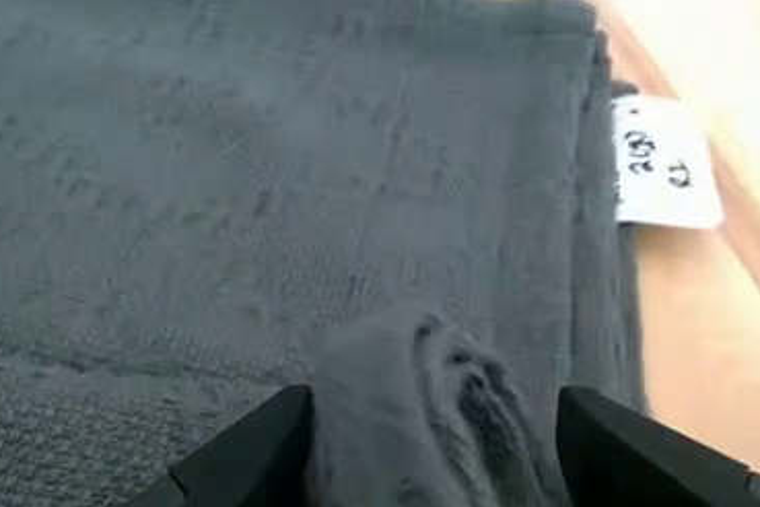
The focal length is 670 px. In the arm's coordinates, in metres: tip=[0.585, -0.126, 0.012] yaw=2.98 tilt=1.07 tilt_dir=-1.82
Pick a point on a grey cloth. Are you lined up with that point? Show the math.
Grey cloth: at (114, 151)
Going straight down, the gripper lands at: (444, 427)
Error right in the image ≈ -0.074 m
Error up in the image ≈ 0.075 m
Image right, in the arm's axes = (cos(yaw), sin(yaw)) = (cos(2.98), sin(2.98)) = (-0.987, 0.161)
Image up, in the arm's axes = (-sin(yaw), cos(yaw)) = (-0.161, -0.987)
Move = error right · image right + error up · image up = -0.074 · (-0.987, 0.161) + 0.075 · (-0.161, -0.987) = (0.061, -0.086) m
Goal = tip + move = (0.585, -0.126) + (0.061, -0.086) = (0.646, -0.212) m
Distance to move = √(0.061² + (-0.086)²) = 0.105 m
Lined up (within 0.02 m)? 0.105 ≥ 0.02, so no
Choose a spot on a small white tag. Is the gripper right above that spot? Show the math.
Small white tag: at (649, 192)
Going straight down, the gripper lands at: (444, 427)
Error right in the image ≈ 0.063 m
Error up in the image ≈ 0.081 m
Image right, in the arm's axes = (cos(yaw), sin(yaw)) = (cos(2.98), sin(2.98)) = (-0.987, 0.161)
Image up, in the arm's axes = (-sin(yaw), cos(yaw)) = (-0.161, -0.987)
Move = error right · image right + error up · image up = 0.063 · (-0.987, 0.161) + 0.081 · (-0.161, -0.987) = (-0.075, -0.070) m
Goal = tip + move = (0.585, -0.126) + (-0.075, -0.070) = (0.510, -0.196) m
Distance to move = √((-0.075)² + (-0.070)²) = 0.103 m
Lined up (within 0.02 m)? 0.103 ≥ 0.02, so no
